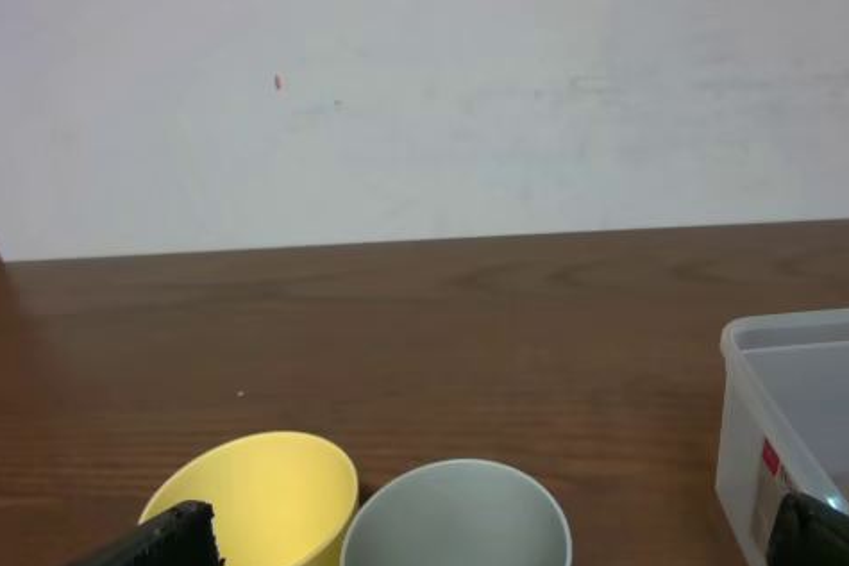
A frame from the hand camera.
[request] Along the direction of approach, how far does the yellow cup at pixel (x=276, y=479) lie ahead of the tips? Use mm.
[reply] 126 mm
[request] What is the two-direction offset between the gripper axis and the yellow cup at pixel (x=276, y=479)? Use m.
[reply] Left by 0.090 m, down by 0.101 m
